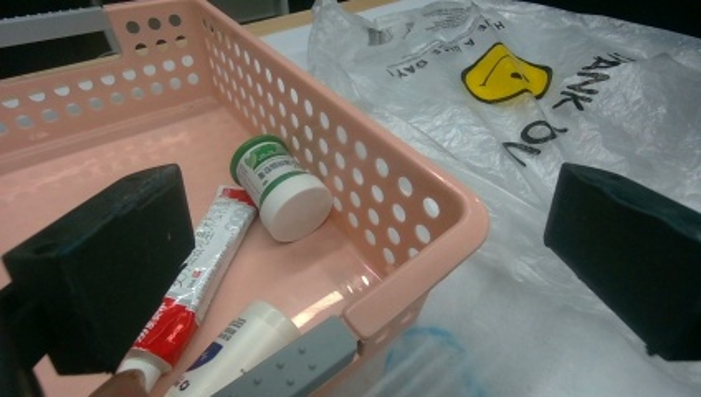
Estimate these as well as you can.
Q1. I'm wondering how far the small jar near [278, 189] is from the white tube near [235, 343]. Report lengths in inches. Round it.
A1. Roughly 3in in a straight line.

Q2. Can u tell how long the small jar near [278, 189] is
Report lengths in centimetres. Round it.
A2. Maybe 6cm.

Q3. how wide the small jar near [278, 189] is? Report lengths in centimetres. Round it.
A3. About 3cm.

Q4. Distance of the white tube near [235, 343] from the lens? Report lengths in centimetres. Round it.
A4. Looks like 14cm.

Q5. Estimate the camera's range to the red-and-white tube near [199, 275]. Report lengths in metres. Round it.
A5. 0.18m or so.

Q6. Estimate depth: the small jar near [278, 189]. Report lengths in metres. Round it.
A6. About 0.19m.

